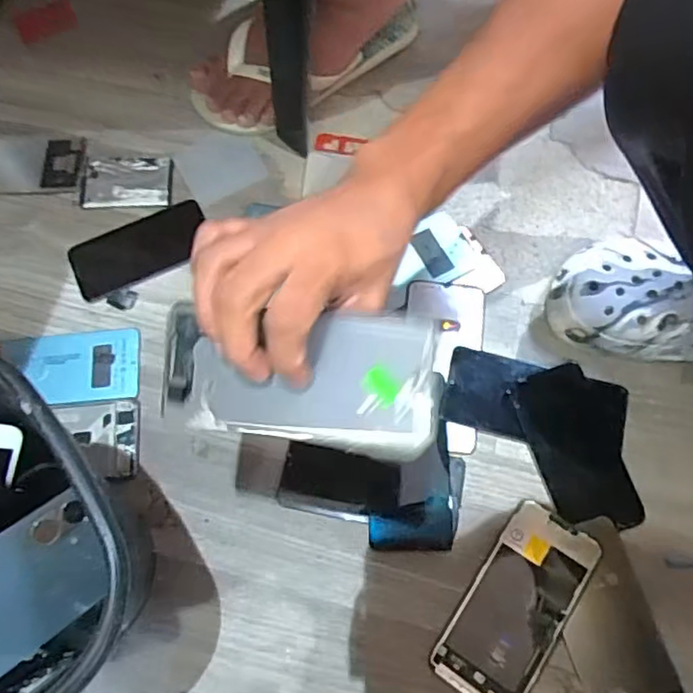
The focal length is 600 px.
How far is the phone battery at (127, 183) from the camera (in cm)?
64.0
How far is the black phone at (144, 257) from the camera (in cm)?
61.5
